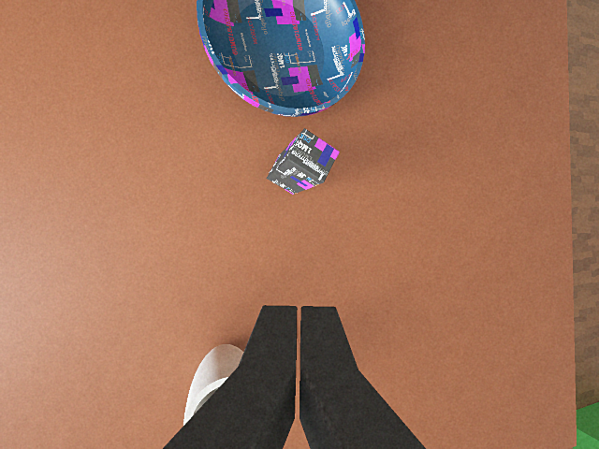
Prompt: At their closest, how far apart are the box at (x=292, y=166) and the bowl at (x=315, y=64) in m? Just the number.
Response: 0.03

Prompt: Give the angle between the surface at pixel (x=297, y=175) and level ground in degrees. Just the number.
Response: 90

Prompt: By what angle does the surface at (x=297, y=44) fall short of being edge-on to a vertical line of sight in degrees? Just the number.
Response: 90

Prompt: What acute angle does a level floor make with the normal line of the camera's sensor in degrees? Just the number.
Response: 72

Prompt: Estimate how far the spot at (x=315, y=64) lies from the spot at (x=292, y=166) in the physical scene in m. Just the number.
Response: 0.14

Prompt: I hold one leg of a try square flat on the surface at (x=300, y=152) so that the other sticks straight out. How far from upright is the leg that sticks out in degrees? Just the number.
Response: 0

